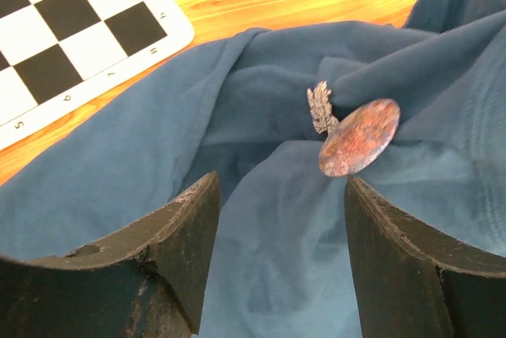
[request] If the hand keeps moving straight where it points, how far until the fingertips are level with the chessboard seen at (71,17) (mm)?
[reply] 173 mm more.
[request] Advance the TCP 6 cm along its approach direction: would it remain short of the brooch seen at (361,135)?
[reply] no
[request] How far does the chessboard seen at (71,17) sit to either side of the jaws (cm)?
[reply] Close to 16.9 cm left.
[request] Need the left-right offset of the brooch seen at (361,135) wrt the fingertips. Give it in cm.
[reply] About 3.9 cm right.
